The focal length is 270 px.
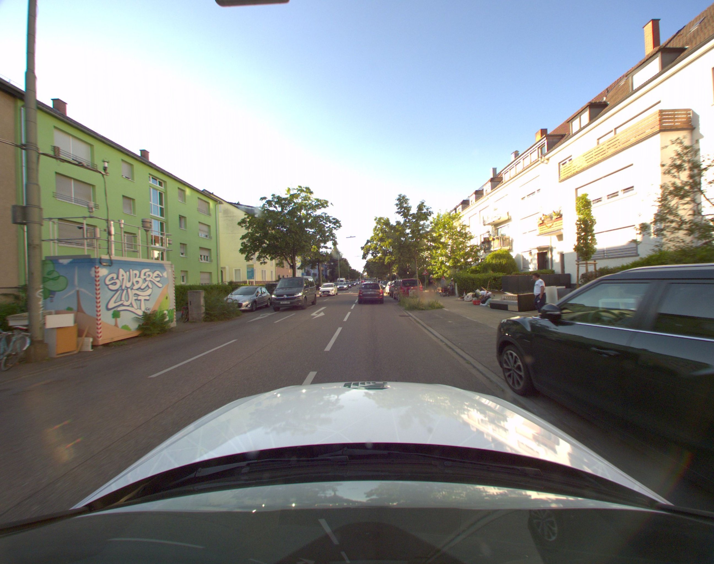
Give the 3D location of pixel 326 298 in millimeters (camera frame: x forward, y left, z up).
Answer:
(26255, 3485, -1735)

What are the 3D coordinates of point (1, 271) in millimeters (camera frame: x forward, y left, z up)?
(13626, 18389, 453)

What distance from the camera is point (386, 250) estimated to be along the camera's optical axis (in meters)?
33.9

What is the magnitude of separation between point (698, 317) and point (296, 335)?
725cm

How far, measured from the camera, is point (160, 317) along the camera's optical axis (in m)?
8.81

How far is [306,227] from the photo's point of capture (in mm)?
28404

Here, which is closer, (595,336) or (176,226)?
(595,336)

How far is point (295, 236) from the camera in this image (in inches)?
893

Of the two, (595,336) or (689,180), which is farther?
(689,180)

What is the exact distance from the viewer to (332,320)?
1047 centimetres

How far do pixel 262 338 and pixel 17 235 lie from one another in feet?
57.5

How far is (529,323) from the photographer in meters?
3.28

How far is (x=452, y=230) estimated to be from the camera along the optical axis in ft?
94.2

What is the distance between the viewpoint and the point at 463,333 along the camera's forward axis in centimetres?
738

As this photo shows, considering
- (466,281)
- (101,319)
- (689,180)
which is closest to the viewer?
(689,180)

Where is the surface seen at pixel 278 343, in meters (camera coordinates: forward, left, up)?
(6.58, 2.04, -1.54)

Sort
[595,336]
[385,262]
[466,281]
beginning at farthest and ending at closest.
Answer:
[385,262]
[466,281]
[595,336]

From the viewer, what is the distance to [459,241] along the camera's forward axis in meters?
30.5

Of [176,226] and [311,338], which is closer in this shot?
[311,338]

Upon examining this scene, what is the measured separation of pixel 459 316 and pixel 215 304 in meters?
10.5

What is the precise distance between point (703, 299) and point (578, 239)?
523 inches

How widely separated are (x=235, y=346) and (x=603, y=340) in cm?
667

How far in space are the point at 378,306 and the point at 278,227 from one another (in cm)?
1196
